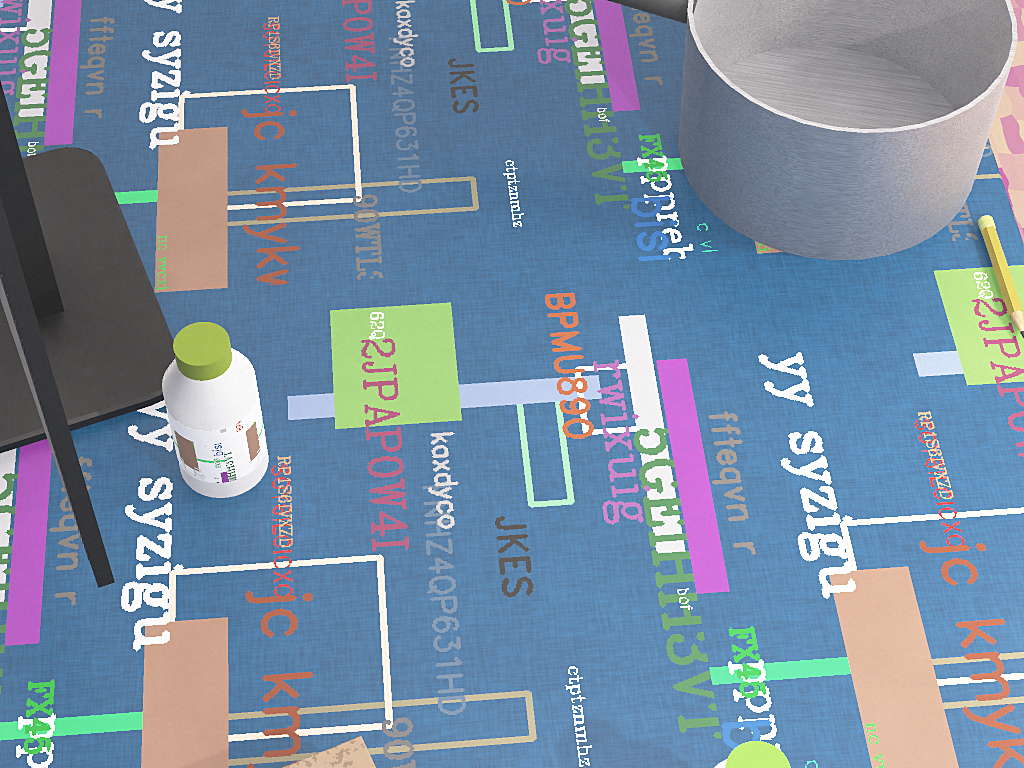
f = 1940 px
**Question:** depth check: the spot at pixel (949, 267) vs the bottle at pixel (214, 413), which is farther
**Answer:** the spot at pixel (949, 267)

**Question:** Based on this photo, what's the distance between the bottle at pixel (214, 413) and the pencil at pixel (1002, 272) (meters)?
**Answer:** approximately 0.495 m

**Question:** The pencil at pixel (1002, 272) closer than 0.7 m to the lens?
**Answer:** no

**Question:** What is the Euclidean distance between the spot at pixel (949, 267) and the pot at pixel (838, 84) (meters)?
**Answer:** approximately 0.168 m

**Question:** How far off is the spot at pixel (710, 195) from whoever took this picture (meters)?
**Answer:** approximately 1.227 m

**Question:** Quick one: the pot at pixel (838, 84) or the spot at pixel (843, 591), which is farther out from the camera?
**Answer:** the pot at pixel (838, 84)

**Question:** What's the distance from my viewpoint to the spot at pixel (937, 151) (meters)?
**Answer:** approximately 1.147 m

